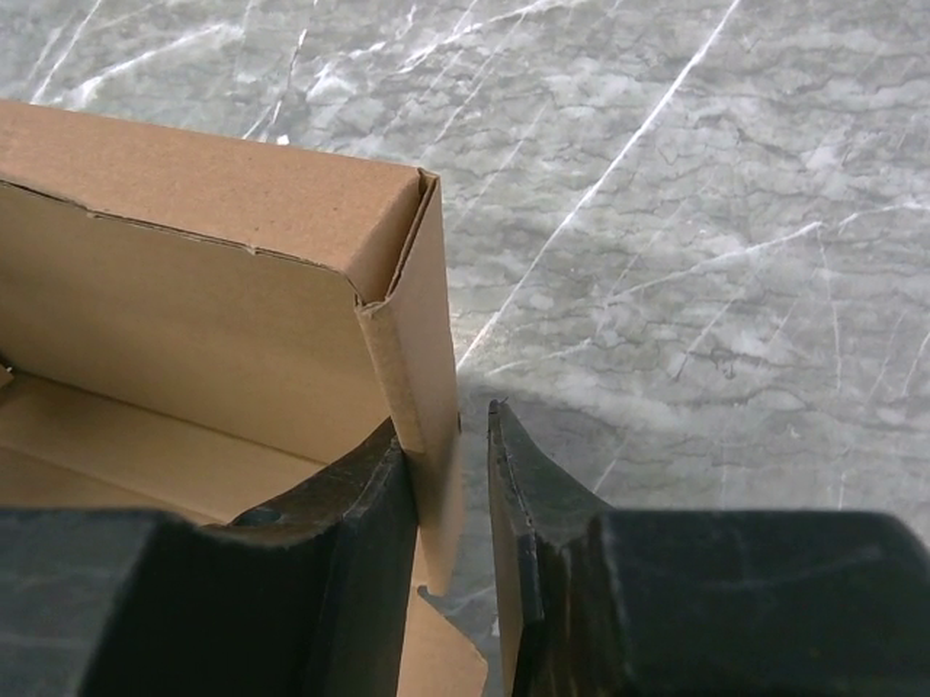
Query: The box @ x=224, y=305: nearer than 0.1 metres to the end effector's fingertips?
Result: yes
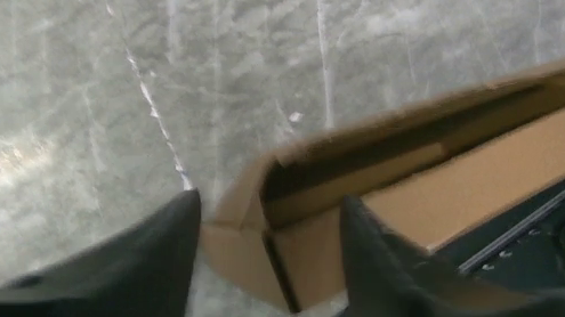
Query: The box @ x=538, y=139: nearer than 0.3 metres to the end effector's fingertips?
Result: yes
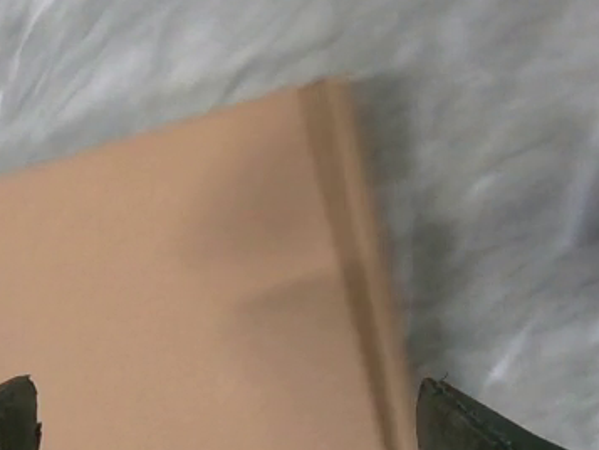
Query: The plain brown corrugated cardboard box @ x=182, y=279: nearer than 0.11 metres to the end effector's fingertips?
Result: yes
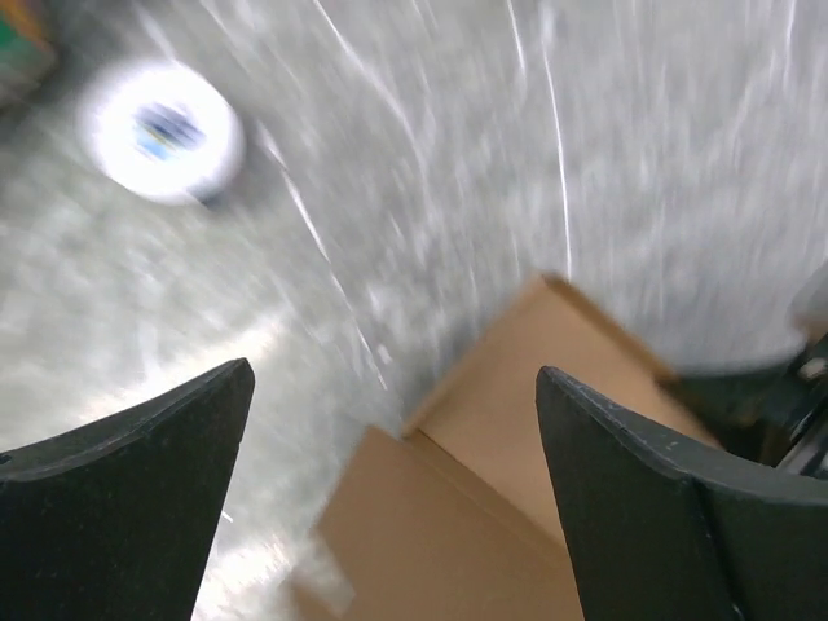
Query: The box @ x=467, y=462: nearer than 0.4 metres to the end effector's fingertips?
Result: yes
